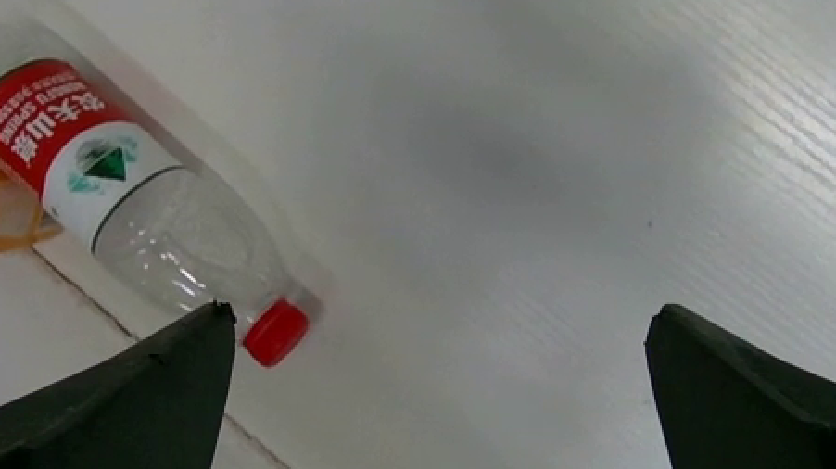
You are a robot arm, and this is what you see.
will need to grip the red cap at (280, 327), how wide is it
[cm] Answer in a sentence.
I'd say 2.2 centimetres.
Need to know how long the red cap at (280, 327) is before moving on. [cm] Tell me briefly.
Estimated 3.1 centimetres.
